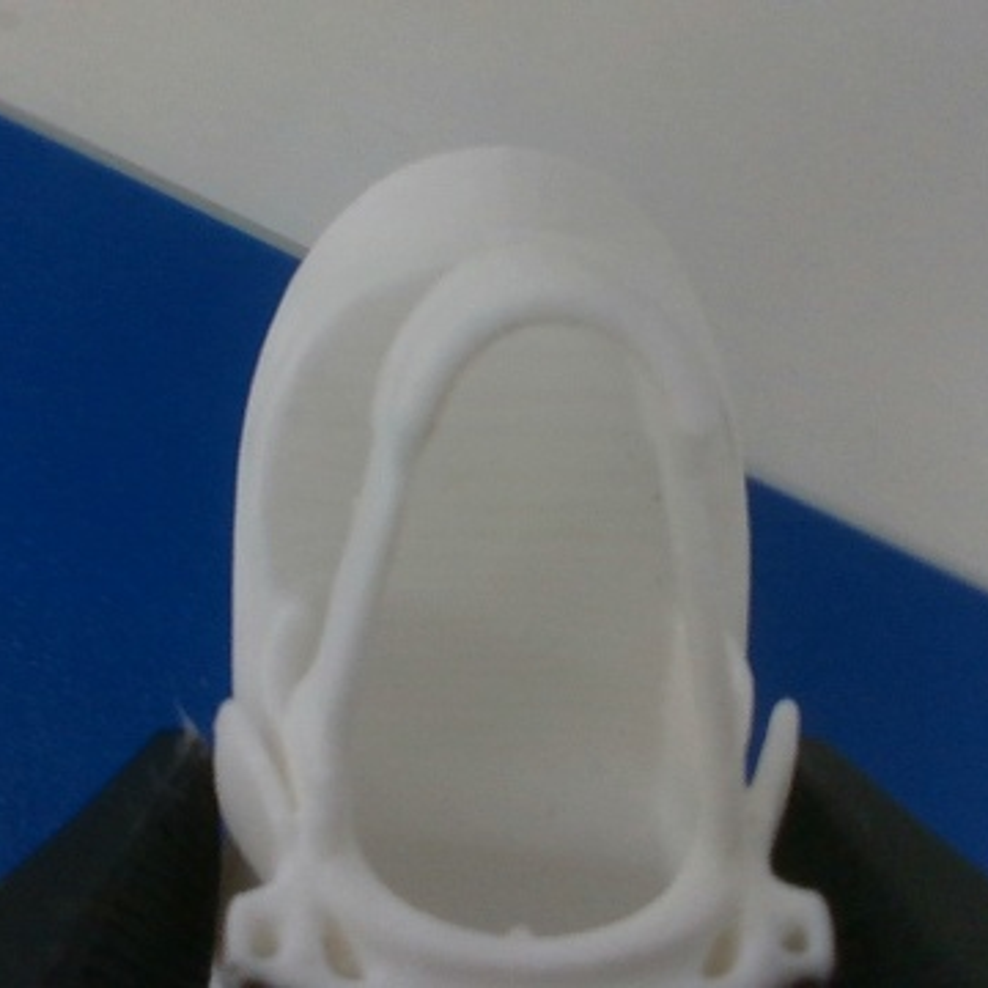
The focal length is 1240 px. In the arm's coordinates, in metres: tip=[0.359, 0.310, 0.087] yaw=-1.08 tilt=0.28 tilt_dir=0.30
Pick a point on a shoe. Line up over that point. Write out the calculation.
Shoe: pixel (498, 588)
Where the gripper would land: (478, 822)
Error right in the picture ≈ 0.003 m
Error up in the picture ≈ 0.021 m
Picture right, in the arm's axes = (cos(yaw), sin(yaw)) = (cos(-1.08), sin(-1.08)) = (0.471, -0.882)
Picture up, in the arm's axes = (-sin(yaw), cos(yaw)) = (0.882, 0.471)
Move = error right × picture right + error up × picture up = 0.003 × (0.471, -0.882) + 0.021 × (0.882, 0.471) = (0.020, 0.007) m
Target = tip + move = (0.359, 0.310) + (0.020, 0.007) = (0.379, 0.317) m
Distance to move = √(0.020² + 0.007²) = 0.021 m
Already lined up (within 0.02 m)? 0.021 ≥ 0.02, so no
